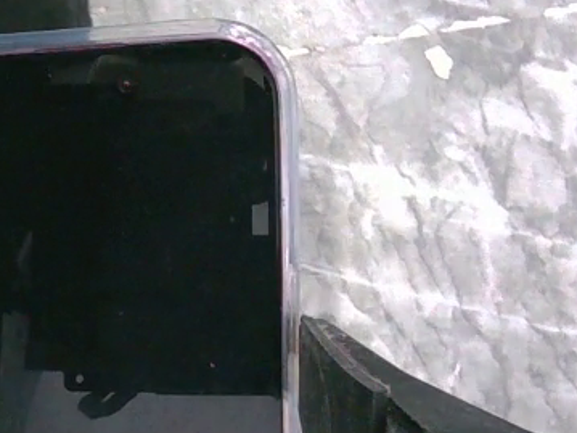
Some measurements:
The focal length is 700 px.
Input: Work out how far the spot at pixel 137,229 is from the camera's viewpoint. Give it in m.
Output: The spot at pixel 137,229 sits about 0.136 m away.
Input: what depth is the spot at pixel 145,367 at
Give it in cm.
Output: 14.3 cm.
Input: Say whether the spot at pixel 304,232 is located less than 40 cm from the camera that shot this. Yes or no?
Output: Yes.
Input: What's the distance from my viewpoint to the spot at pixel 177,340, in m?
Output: 0.143 m from the camera.
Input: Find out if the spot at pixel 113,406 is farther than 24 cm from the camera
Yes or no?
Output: No.
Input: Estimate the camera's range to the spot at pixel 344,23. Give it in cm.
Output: It's 19.9 cm away.
